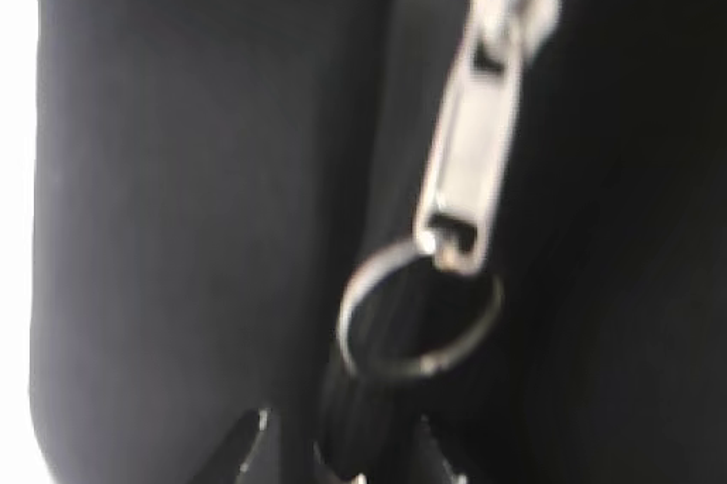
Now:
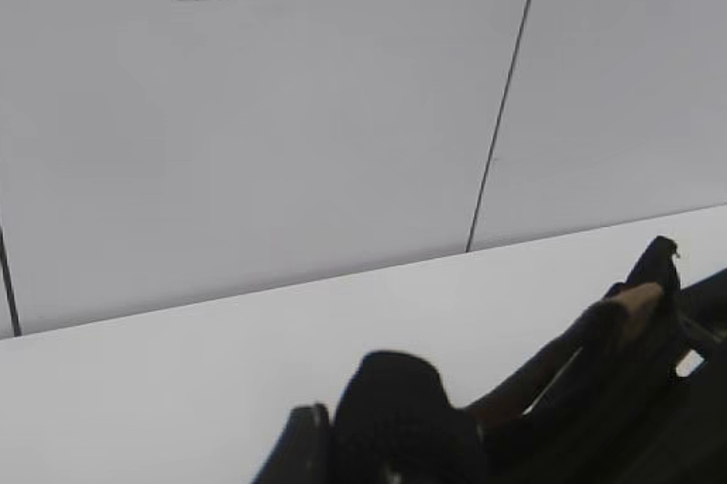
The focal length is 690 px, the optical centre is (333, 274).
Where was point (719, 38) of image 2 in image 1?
out of view
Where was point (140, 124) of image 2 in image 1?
out of view
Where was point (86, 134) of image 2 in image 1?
out of view
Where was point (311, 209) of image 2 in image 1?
out of view
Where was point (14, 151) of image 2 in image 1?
out of view
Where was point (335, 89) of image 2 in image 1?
out of view
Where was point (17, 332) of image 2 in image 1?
out of view
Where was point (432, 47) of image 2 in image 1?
out of view
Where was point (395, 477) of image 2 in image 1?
on the gripper
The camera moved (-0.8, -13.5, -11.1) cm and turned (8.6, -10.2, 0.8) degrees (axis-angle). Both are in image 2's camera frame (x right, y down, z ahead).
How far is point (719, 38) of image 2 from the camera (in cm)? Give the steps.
Same point in image 1: out of view, so can't triangulate
Depth by eye ≈ 59.3 cm
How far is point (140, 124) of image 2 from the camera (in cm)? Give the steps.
Same point in image 1: out of view, so can't triangulate
Depth by eye ≈ 41.2 cm
